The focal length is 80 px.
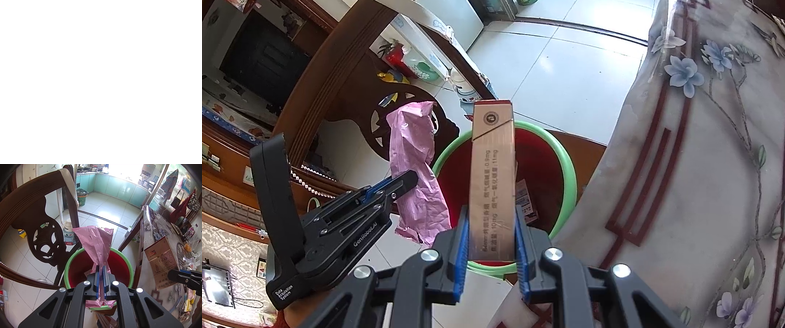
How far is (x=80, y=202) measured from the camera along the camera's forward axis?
4.806 ft

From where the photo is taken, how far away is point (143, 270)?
22.8 centimetres

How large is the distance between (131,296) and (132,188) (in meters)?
2.55

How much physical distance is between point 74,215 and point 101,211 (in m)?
1.37

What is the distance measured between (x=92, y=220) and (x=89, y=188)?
4.524ft

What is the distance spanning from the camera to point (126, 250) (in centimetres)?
113.1

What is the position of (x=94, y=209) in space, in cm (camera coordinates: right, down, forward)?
(-15.4, -85.0, 152.6)

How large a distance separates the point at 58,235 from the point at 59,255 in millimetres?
98

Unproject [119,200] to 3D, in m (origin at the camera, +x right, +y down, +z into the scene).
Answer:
(0.601, -1.561, 2.082)

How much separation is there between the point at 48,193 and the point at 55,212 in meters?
1.30

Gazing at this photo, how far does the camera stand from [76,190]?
129.8 cm

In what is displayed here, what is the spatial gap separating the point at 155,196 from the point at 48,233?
1.24 metres

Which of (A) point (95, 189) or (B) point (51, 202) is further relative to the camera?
(A) point (95, 189)

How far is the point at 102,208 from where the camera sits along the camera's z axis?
1610 millimetres

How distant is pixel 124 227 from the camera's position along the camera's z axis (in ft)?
4.56

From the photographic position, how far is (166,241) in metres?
0.10

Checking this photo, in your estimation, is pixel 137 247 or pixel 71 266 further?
pixel 137 247

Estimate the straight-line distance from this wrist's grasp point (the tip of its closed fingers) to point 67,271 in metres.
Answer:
0.15

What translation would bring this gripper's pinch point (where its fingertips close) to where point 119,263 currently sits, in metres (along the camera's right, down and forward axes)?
(0.079, 0.028, 0.189)

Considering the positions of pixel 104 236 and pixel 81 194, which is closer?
pixel 104 236

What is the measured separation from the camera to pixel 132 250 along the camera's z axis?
1.16 meters

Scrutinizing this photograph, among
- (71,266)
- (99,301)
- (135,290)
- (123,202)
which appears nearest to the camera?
(135,290)

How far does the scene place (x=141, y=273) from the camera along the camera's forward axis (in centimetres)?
22.5

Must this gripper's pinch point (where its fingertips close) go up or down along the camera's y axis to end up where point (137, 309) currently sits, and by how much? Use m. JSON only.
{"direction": "down", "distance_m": 0.019}

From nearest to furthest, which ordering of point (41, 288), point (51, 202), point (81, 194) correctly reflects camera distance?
point (41, 288) < point (51, 202) < point (81, 194)

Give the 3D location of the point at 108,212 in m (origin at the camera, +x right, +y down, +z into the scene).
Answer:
(0.172, -0.793, 1.559)

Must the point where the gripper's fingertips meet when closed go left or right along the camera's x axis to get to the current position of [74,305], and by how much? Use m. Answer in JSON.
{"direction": "left", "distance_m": 0.021}
